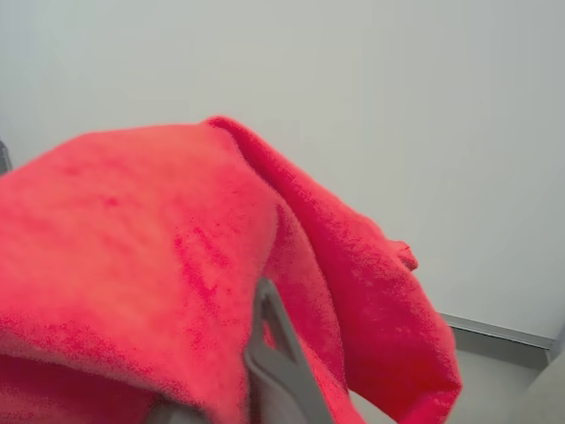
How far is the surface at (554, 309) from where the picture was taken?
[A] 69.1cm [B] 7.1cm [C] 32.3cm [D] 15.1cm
[A] 69.1cm
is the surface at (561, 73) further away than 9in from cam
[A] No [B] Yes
[B] Yes
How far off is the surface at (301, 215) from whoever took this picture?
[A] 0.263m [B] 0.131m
[B] 0.131m
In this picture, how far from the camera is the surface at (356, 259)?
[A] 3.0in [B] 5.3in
[B] 5.3in
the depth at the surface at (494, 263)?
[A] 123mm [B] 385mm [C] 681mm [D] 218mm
[C] 681mm
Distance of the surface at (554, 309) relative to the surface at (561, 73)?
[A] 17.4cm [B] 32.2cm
[B] 32.2cm
